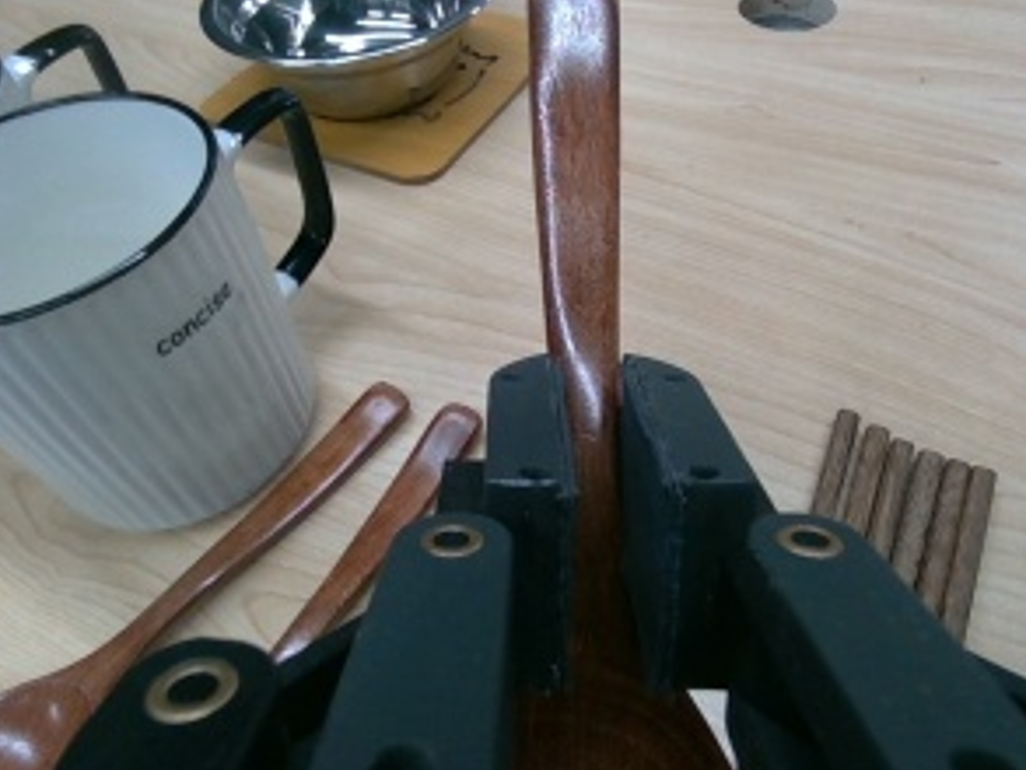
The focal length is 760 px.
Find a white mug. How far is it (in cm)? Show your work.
Position in the image: (47, 260)
Opposite edges: (75, 100), (90, 516)
Apparent size = √((90 - 75)² + (516 - 100)²) = 416 px
Physical size ≈ 11.5 cm
Distance = focal length · physical size / apparent size = 760 · 11.5 / 416 = 21.0 cm
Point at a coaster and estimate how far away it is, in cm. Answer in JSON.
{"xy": [407, 145], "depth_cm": 33.7}
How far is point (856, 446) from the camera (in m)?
0.228
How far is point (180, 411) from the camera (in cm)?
19.2
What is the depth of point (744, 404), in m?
0.244
